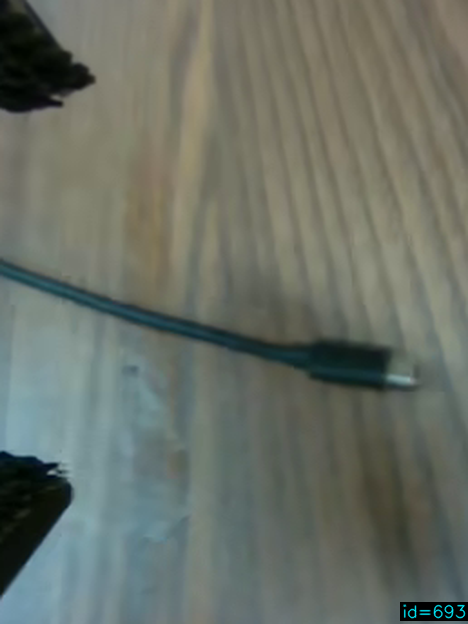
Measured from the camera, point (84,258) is 0.195 m away.
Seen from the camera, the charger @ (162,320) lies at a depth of 0.178 m.
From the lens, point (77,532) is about 0.167 m away.
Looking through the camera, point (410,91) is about 0.174 m away.
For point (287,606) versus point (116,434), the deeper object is point (116,434).
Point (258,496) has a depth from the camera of 0.154 m.
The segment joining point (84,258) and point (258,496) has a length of 0.095 m.
